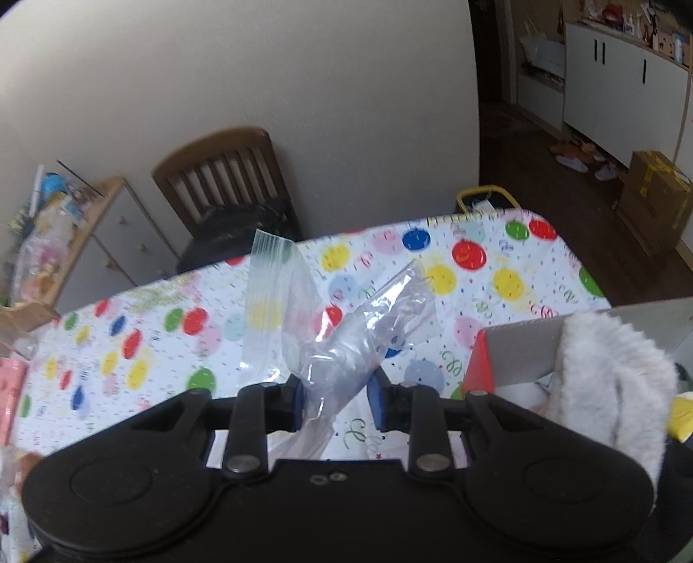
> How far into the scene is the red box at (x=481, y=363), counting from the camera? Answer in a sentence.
The depth is 19.1 centimeters.
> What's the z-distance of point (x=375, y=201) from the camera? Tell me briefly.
118.3 centimeters from the camera.
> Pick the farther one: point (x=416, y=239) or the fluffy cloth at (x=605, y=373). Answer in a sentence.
Point (x=416, y=239), it's more distant.
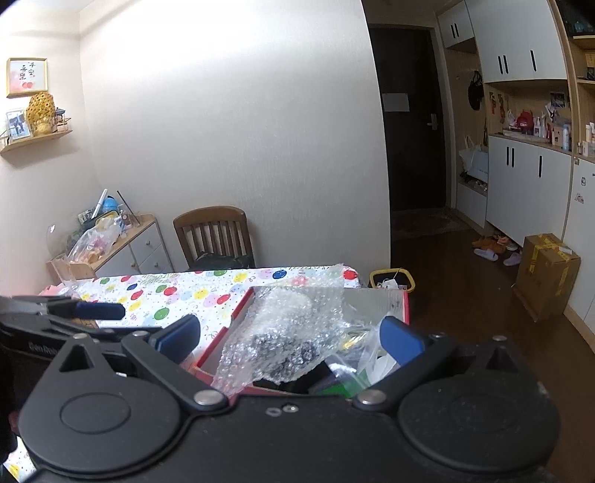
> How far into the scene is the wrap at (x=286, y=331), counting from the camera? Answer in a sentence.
The depth is 35.3 centimeters.
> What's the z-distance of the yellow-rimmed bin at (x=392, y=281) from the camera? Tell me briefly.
140.4 centimeters from the camera.
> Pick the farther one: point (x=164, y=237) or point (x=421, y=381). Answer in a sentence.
Point (x=164, y=237), it's more distant.
